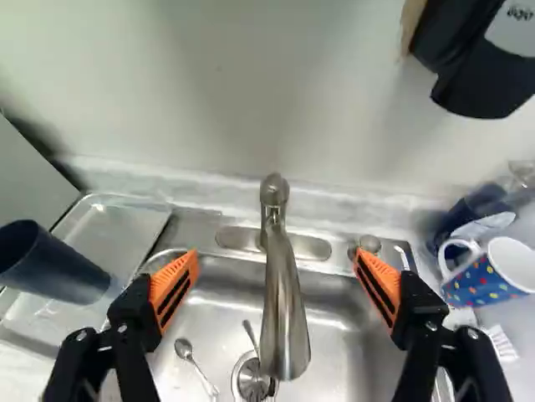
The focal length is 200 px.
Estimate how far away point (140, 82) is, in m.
0.32
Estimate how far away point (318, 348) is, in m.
0.50
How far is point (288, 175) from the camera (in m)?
0.43
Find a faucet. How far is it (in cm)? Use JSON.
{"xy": [285, 310], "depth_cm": 19.0}
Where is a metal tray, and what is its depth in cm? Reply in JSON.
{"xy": [117, 222], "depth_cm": 47.6}
